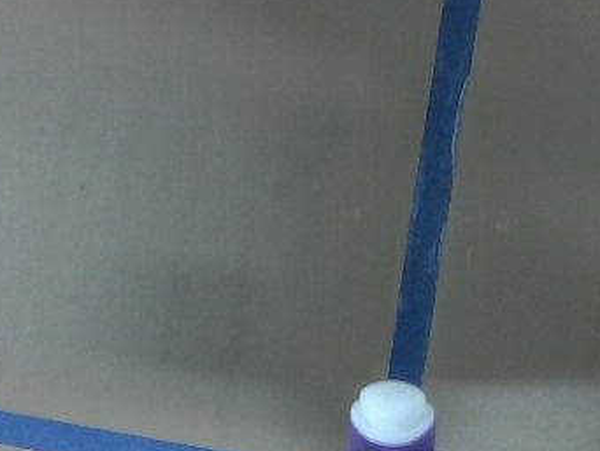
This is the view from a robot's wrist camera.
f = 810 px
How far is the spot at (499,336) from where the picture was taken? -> Around 22.4cm
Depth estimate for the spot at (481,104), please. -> Around 22.3cm
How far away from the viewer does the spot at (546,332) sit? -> Around 22.2cm
